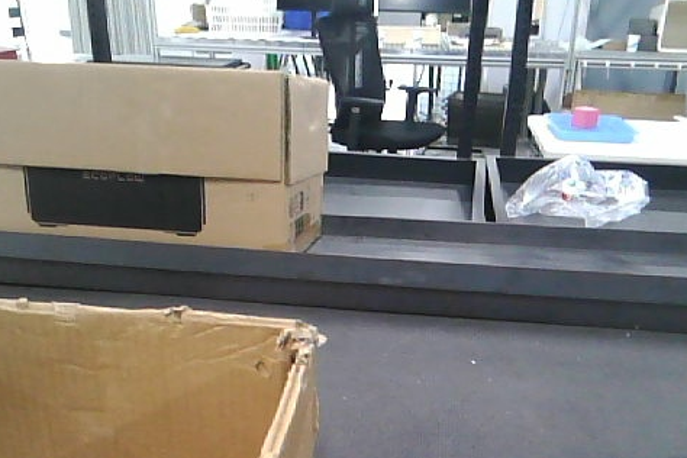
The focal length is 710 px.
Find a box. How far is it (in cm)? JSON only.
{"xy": [147, 152], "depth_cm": 90.9}
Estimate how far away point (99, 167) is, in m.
0.922
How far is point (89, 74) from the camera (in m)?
0.876
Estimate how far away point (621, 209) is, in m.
1.585
